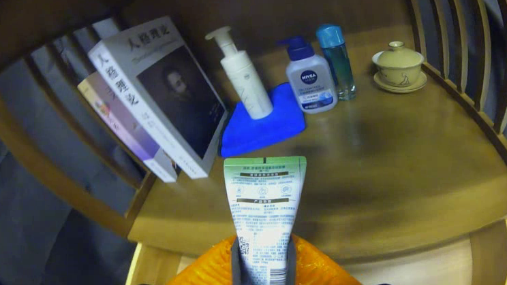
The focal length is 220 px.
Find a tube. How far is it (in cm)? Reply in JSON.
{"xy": [264, 181], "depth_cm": 13.3}
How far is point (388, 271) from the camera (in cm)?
21.5
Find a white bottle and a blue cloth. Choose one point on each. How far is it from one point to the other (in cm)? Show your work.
White bottle: pixel (309, 77), depth ≈ 28.1 cm
Blue cloth: pixel (249, 133), depth ≈ 31.8 cm
Offset across the image ≈ 11.8 cm
Depth offset = 31.8 − 28.1 = 3.7 cm
Total distance = √(offset across the image² + depth offset²) = √(11.8² + 3.7²) = 12.4 cm
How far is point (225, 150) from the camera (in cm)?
32.5
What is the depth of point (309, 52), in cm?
26.3
